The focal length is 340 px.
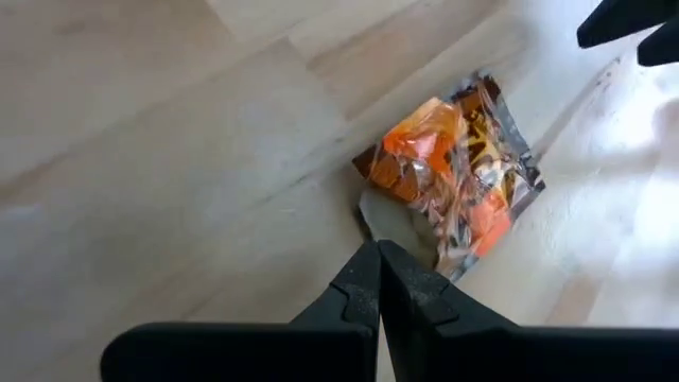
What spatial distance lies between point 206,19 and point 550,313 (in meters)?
0.221

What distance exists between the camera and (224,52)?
0.414ft

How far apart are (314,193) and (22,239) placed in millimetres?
88

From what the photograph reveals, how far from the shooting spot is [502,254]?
0.179 meters

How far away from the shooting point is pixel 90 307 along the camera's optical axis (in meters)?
0.097

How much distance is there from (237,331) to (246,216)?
8.9cm

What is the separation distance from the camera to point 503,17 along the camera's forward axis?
0.213 m

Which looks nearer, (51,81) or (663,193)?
(51,81)

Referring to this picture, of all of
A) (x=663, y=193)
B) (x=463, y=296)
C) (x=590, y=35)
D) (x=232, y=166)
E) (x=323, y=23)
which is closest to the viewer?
(x=463, y=296)

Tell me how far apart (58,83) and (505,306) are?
0.671 feet

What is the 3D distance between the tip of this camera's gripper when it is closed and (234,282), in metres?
0.048

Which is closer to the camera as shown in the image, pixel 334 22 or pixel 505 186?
pixel 334 22

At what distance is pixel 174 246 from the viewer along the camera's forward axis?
0.358ft

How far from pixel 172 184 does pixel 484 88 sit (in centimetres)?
16.5

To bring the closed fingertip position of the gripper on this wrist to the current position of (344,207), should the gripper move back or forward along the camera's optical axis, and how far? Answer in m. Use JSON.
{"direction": "forward", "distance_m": 0.031}

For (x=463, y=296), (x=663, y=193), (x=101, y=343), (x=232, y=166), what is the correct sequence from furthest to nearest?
(x=663, y=193) > (x=232, y=166) > (x=101, y=343) > (x=463, y=296)

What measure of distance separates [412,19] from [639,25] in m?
0.120

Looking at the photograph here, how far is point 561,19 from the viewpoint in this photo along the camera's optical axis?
24.7cm

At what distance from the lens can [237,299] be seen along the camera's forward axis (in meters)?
0.115

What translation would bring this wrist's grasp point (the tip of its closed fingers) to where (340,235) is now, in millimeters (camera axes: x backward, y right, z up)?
(-28, -11, 3)

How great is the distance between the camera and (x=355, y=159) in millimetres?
145

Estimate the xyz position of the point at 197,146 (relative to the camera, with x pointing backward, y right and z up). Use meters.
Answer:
(-0.117, -0.049, 0.016)

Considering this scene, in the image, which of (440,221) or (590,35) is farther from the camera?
(590,35)

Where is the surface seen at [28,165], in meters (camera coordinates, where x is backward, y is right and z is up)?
(-0.095, -0.088, 0.008)

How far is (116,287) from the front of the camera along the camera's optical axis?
100 mm

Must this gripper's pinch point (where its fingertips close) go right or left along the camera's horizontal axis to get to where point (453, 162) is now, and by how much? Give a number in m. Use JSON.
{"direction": "right", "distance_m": 0.041}

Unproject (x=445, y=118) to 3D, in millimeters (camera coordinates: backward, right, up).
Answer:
(-161, 48, 35)
